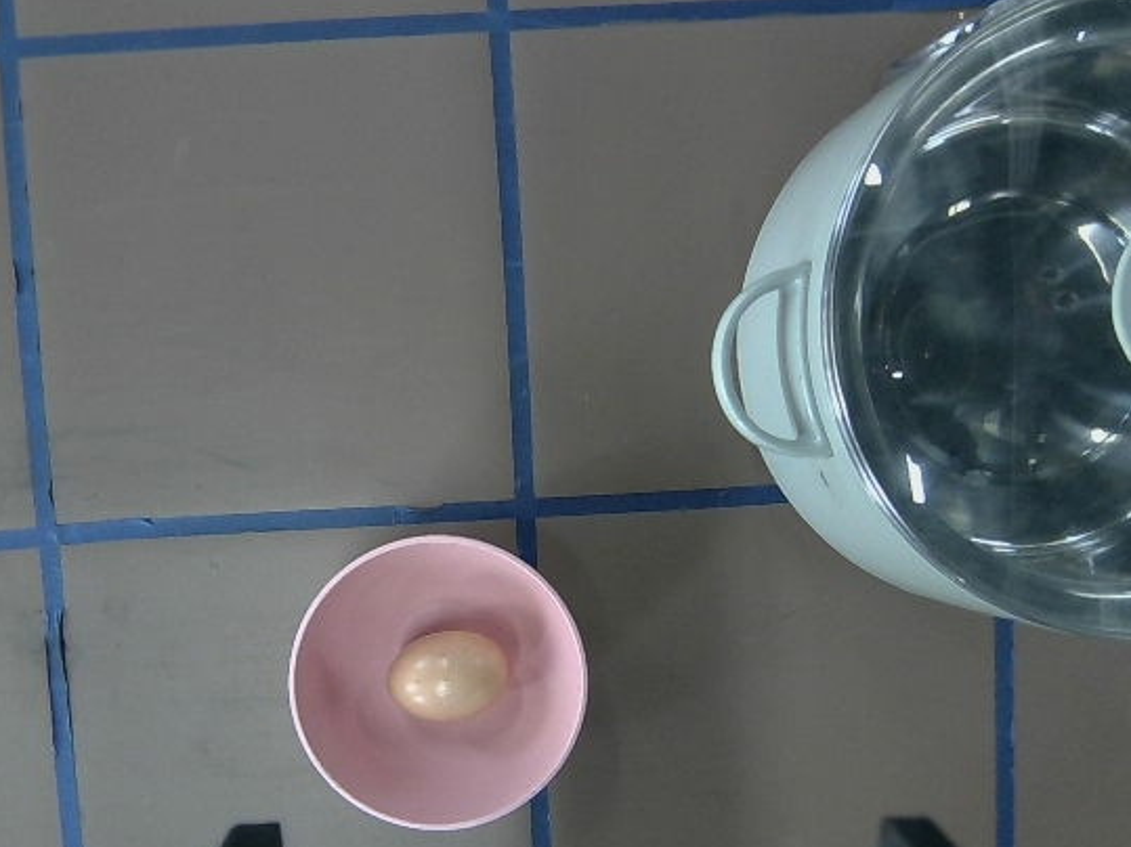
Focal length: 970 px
Prompt: How wide is the egg, for grasping purposes?
Response: 56 mm.

Prompt: How much distance lies between the pot at pixel [798, 474] and the egg at pixel [452, 678], point to point?
Response: 189 mm.

Prompt: Need depth of the pot from the camera.
Response: 410 mm.

Prompt: Find the depth of the egg.
Response: 471 mm.

